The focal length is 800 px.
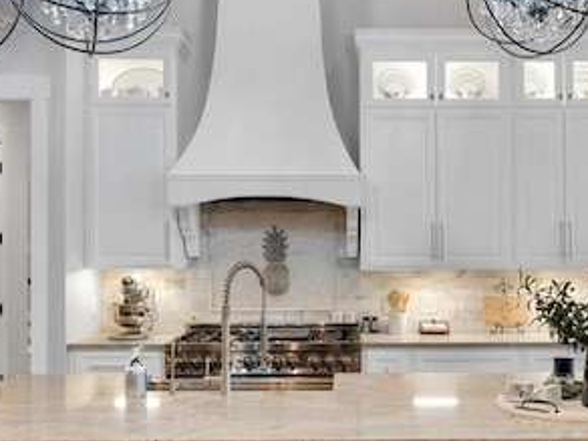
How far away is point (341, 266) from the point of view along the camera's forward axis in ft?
18.0

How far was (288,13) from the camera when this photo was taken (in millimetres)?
5137

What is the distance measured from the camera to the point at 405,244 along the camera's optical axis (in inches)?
200

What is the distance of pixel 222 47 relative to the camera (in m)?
5.13

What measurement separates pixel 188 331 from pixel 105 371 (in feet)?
2.04

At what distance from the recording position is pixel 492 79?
5114mm

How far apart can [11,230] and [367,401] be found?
488cm

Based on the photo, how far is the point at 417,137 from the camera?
507 cm

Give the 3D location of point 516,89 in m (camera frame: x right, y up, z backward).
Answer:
(1.42, 0.83, -5.03)

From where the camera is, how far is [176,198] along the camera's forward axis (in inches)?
193

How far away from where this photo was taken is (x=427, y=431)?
2.34 m

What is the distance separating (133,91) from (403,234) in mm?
1949

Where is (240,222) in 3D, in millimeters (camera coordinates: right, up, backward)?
(-357, -15, -5527)

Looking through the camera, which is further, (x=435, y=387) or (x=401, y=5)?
(x=401, y=5)

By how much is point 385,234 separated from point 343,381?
1952mm

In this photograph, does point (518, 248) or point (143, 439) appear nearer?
point (143, 439)

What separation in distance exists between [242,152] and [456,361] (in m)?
1.83

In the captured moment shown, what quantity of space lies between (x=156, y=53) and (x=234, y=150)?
815 mm

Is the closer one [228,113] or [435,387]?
[435,387]

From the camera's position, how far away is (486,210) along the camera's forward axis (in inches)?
198

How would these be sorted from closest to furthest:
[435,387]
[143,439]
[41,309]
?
[143,439] → [435,387] → [41,309]

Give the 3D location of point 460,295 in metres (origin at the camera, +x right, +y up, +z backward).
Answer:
(1.14, -0.51, -5.41)

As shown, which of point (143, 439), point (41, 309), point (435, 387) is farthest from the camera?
point (41, 309)
